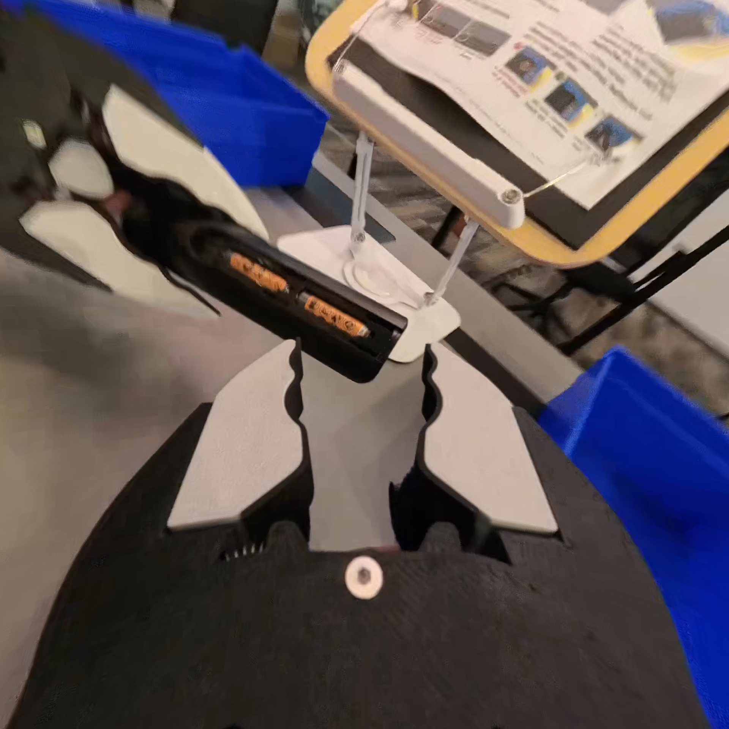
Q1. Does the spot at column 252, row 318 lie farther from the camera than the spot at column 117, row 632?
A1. Yes

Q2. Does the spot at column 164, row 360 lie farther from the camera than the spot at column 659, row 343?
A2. No

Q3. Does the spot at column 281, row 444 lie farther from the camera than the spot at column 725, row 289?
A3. No

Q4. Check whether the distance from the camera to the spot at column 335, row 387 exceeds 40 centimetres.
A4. No

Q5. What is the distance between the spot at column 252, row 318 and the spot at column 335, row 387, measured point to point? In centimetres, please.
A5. 13.0 centimetres

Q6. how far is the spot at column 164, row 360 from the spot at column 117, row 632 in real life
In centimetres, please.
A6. 23.3 centimetres

